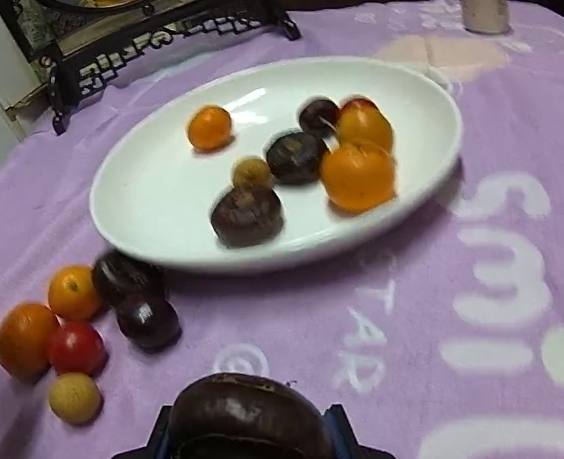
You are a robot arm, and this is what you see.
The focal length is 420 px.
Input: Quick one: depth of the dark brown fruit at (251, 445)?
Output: 8.0 cm
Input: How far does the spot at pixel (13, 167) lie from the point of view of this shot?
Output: 51.1 cm
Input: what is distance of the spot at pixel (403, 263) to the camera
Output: 20.4 cm
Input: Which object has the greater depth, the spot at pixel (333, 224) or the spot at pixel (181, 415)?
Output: the spot at pixel (333, 224)
